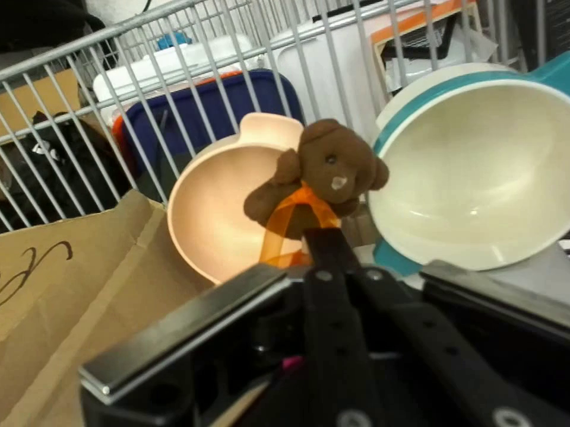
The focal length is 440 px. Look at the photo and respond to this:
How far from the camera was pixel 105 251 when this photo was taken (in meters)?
0.288

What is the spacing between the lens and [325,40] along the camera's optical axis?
67.3 cm

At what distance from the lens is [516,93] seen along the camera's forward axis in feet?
0.837

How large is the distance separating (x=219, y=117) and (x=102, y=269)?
44.6 centimetres

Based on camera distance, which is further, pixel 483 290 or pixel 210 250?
pixel 210 250

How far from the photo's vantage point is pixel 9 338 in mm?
213

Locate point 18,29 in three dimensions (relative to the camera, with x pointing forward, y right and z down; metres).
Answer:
(0.739, -0.472, -0.328)

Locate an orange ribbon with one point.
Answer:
[280, 222]

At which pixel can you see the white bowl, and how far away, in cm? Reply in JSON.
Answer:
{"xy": [495, 172], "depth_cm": 30.8}

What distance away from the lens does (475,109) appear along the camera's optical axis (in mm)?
280

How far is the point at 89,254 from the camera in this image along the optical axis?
276 millimetres

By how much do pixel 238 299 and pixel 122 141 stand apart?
26.79 inches

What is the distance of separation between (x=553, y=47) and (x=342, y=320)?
766mm

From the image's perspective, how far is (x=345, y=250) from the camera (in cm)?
14.8

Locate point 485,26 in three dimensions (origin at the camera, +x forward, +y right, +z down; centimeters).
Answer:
(74.3, 32.7, -30.6)

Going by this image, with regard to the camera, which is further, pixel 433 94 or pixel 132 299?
pixel 132 299

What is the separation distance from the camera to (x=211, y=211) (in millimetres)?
325

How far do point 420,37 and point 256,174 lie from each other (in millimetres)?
432

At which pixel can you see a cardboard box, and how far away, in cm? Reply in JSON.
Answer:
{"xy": [50, 309], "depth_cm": 23.8}

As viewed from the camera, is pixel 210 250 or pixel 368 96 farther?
pixel 368 96
